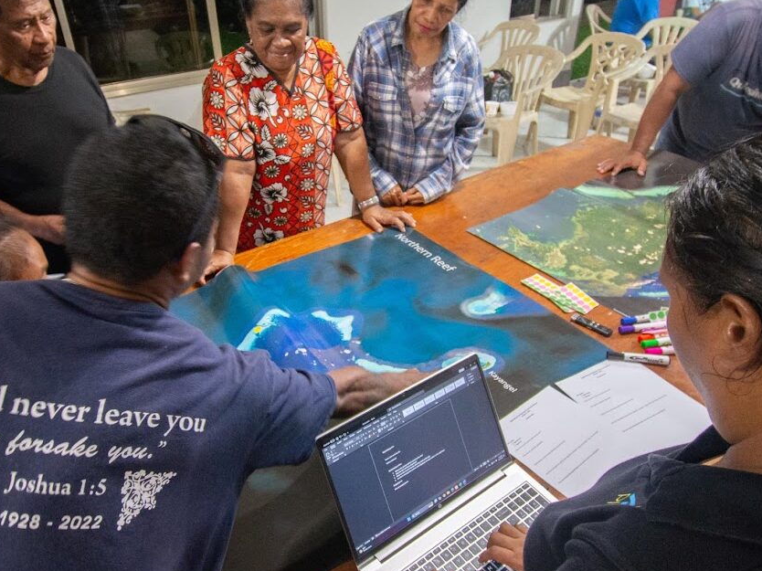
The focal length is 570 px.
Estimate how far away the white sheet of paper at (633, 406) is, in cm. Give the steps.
Opposite edges: (556, 383), (710, 423)
Physical span across the line of sight ≈ 31.0 cm
Span in pixels = √((710 - 556)² + (423 - 383)²) = 159 px
Depth = focal length · physical span / span in pixels = 570 · 31.0 / 159 = 111.1 cm
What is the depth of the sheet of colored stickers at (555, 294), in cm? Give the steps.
Opposite edges: (533, 274), (590, 312)
Physical span across the line of sight ≈ 17.3 cm
Span in pixels = √((590 - 533)² + (312 - 274)²) = 69 px
Depth = focal length · physical span / span in pixels = 570 · 17.3 / 69 = 142.9 cm
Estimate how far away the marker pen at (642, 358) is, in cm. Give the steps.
Opposite edges: (606, 355), (671, 361)
Physical span across the line of sight ≈ 14.0 cm
Span in pixels = √((671 - 606)² + (361 - 355)²) = 65 px
Depth = focal length · physical span / span in pixels = 570 · 14.0 / 65 = 122.8 cm
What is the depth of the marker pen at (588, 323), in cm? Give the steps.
Opposite edges: (570, 315), (612, 334)
Physical span across the line of sight ≈ 10.7 cm
Span in pixels = √((612 - 570)² + (334 - 315)²) = 46 px
Depth = focal length · physical span / span in pixels = 570 · 10.7 / 46 = 132.6 cm
